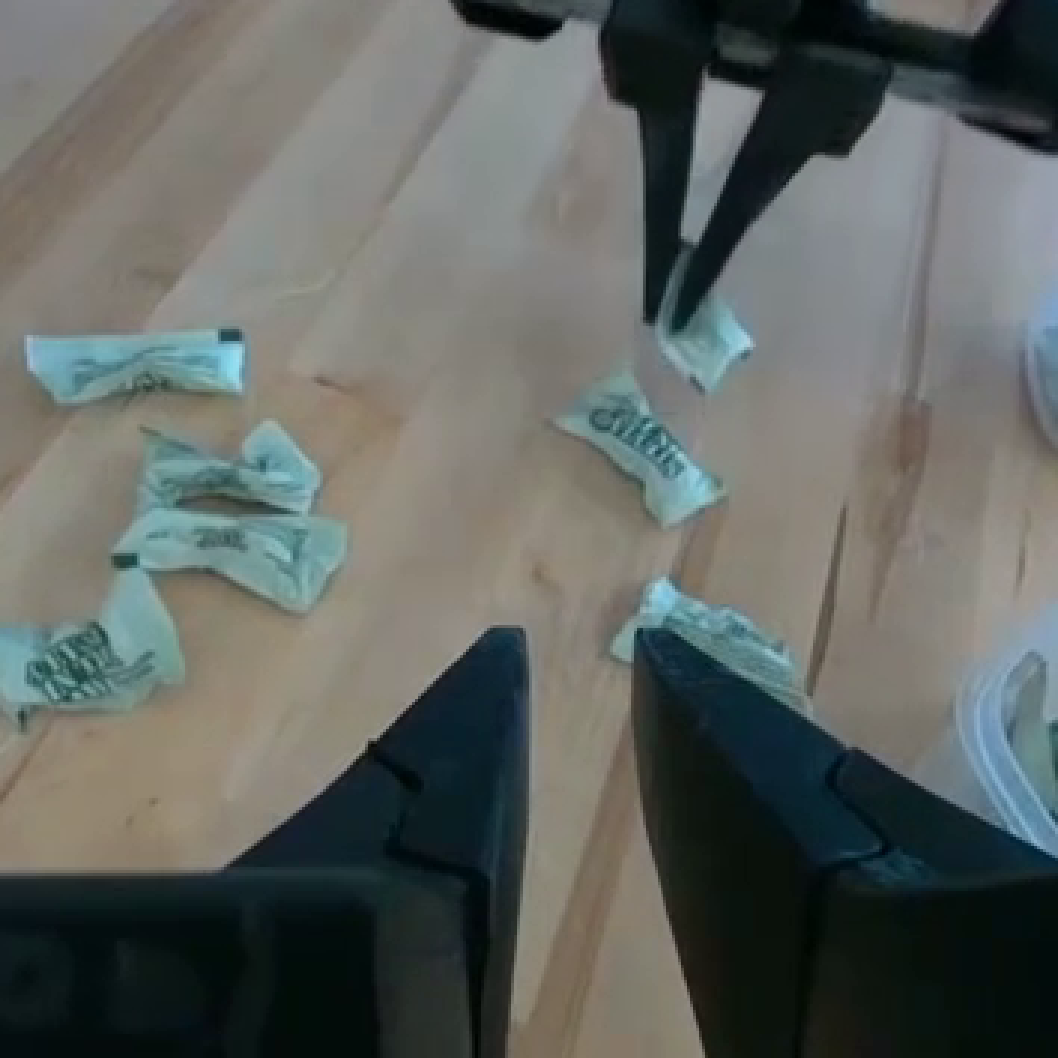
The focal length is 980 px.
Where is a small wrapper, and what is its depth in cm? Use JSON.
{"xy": [611, 419], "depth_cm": 29.0}
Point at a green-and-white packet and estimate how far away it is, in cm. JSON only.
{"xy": [270, 479], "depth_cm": 26.3}
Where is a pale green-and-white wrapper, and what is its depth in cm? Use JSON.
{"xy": [85, 664], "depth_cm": 23.5}
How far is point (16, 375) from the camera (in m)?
0.286
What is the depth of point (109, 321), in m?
0.300
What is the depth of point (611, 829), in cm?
23.7
